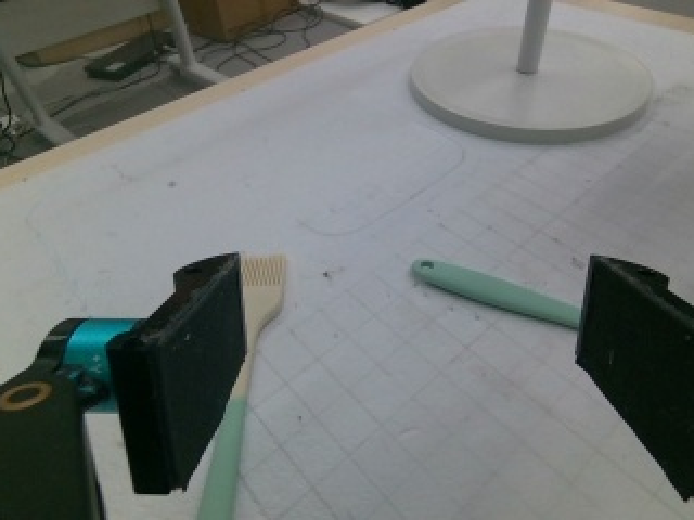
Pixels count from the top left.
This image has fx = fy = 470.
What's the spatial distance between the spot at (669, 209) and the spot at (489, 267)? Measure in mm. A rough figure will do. 133 millimetres
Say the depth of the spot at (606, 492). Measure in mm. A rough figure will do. 183 millimetres
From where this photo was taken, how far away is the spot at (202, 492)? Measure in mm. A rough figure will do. 196 millimetres
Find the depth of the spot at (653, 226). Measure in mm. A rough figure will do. 283 millimetres
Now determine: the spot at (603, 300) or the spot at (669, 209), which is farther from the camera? The spot at (669, 209)
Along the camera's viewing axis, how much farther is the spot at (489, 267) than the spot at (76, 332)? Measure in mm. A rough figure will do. 192 millimetres
